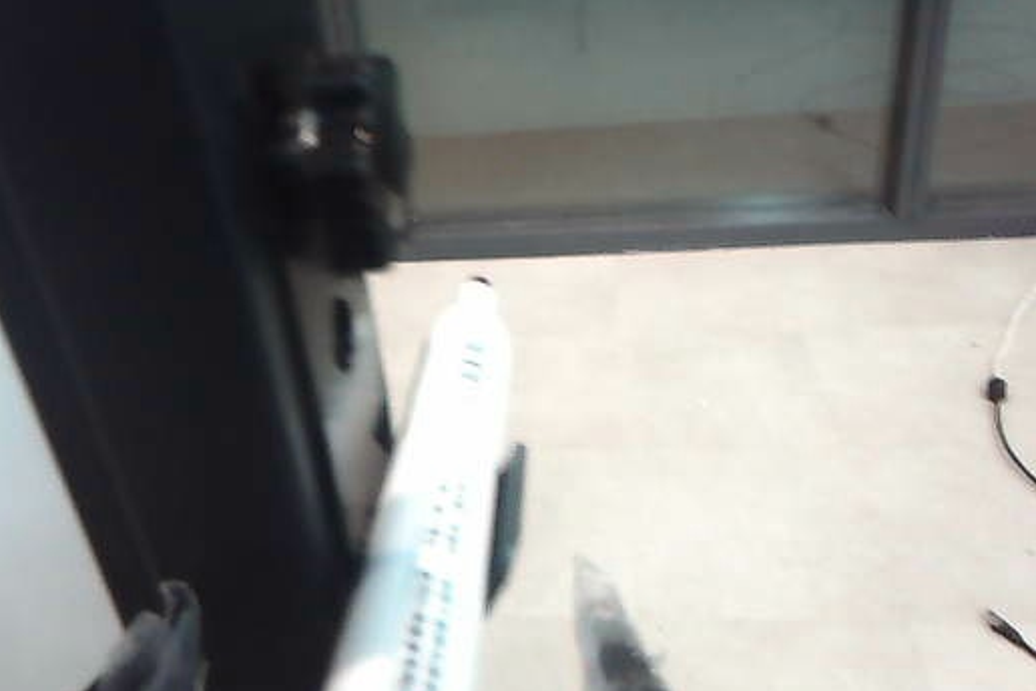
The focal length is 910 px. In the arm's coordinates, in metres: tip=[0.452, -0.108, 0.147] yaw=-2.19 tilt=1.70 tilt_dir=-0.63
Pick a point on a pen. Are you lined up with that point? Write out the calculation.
Pen: pixel (444, 487)
Spot straight below the gripper: (387, 619)
Error right in the image ≈ 0.006 m
Error up in the image ≈ 0.018 m
Image right, in the arm's axes = (cos(yaw), sin(yaw)) = (cos(-2.19), sin(-2.19)) = (-0.580, -0.814)
Image up, in the arm's axes = (-sin(yaw), cos(yaw)) = (0.814, -0.580)
Move = error right × image right + error up × image up = 0.006 × (-0.580, -0.814) + 0.018 × (0.814, -0.580) = (0.011, -0.015) m
New position = tip + move = (0.452, -0.108) + (0.011, -0.015) = (0.463, -0.123) m
Distance to move = √(0.011² + (-0.015)²) = 0.019 m
Lined up (within 0.02 m)? 0.019 < 0.02, so yes
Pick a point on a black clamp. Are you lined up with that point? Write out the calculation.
Black clamp: pixel (336, 155)
Spot straight below the gripper: (387, 619)
Error right in the image ≈ 0.001 m
Error up in the image ≈ 0.006 m
Image right, in the arm's axes = (cos(yaw), sin(yaw)) = (cos(-2.19), sin(-2.19)) = (-0.580, -0.814)
Image up, in the arm's axes = (-sin(yaw), cos(yaw)) = (0.814, -0.580)
Move = error right × image right + error up × image up = 0.001 × (-0.580, -0.814) + 0.006 × (0.814, -0.580) = (0.004, -0.004) m
New position = tip + move = (0.452, -0.108) + (0.004, -0.004) = (0.456, -0.112) m
Distance to move = √(0.004² + (-0.004)²) = 0.006 m
Lined up (within 0.02 m)? 0.006 < 0.02, so yes
